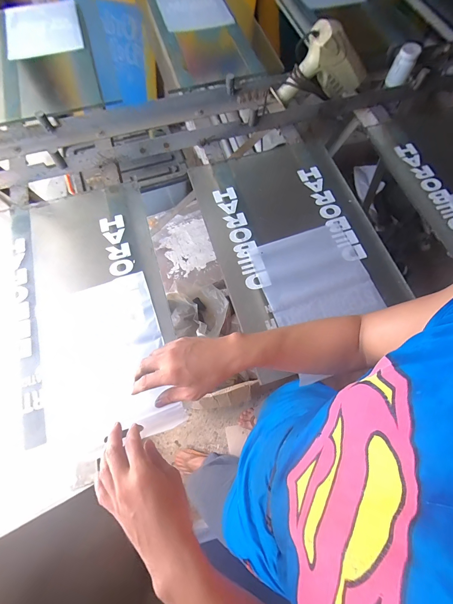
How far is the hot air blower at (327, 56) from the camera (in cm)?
80.1
